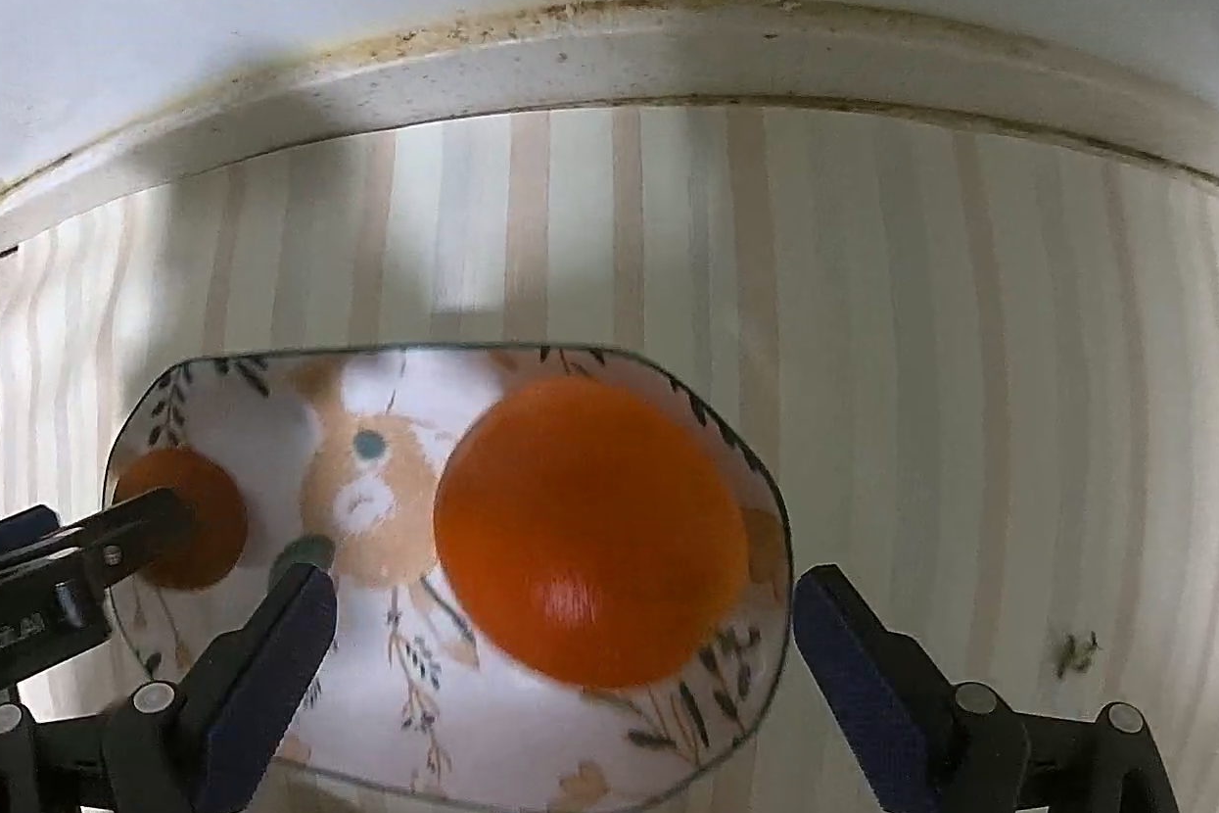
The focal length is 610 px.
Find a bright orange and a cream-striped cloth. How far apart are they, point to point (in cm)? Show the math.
Bright orange: at (590, 535), depth ≈ 12.4 cm
Cream-striped cloth: at (987, 358), depth ≈ 18.2 cm
Difference in the image plane ≈ 15.6 cm
Depth difference = 18.2 − 12.4 = 5.8 cm
Distance = √(difference in the image plane² + depth difference²) = √(15.6² + 5.8²) = 16.6 cm
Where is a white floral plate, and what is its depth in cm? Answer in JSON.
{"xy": [334, 447], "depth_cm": 21.3}
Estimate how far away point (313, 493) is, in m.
0.214
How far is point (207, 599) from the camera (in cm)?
21.9
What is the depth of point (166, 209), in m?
0.249
